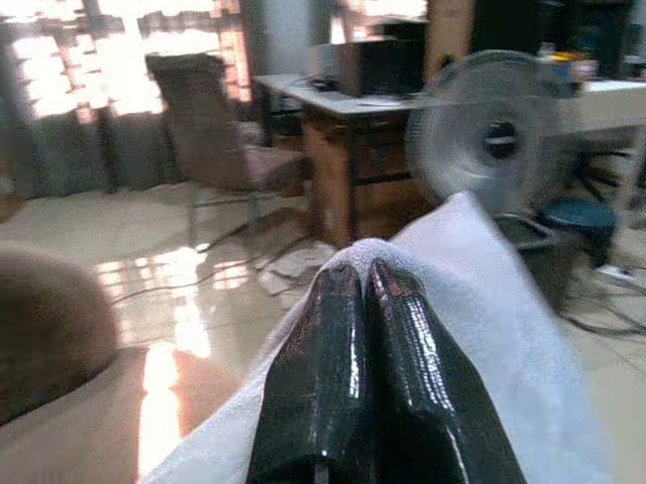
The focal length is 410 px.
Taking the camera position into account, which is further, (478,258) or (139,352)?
(139,352)

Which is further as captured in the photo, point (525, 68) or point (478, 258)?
point (525, 68)

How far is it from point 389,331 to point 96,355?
0.79m

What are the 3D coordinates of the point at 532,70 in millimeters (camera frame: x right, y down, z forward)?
(520, -440, 1035)

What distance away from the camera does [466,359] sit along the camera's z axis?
0.07m

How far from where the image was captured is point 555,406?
11.1 centimetres

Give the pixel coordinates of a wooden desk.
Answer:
(353, 132)

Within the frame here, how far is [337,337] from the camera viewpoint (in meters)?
0.07

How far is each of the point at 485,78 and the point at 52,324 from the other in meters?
1.06

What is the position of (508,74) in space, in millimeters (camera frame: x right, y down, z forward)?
(458, -429, 1033)

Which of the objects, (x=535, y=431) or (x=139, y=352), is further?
(x=139, y=352)

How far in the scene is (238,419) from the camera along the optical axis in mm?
81

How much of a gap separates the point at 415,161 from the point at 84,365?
2.805 feet

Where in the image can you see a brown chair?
(222, 142)

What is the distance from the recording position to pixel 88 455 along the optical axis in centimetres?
55.3

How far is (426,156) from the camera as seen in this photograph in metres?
1.06

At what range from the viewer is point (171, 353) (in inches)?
30.73

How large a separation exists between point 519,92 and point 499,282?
42.70 inches

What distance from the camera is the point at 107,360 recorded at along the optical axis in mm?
742
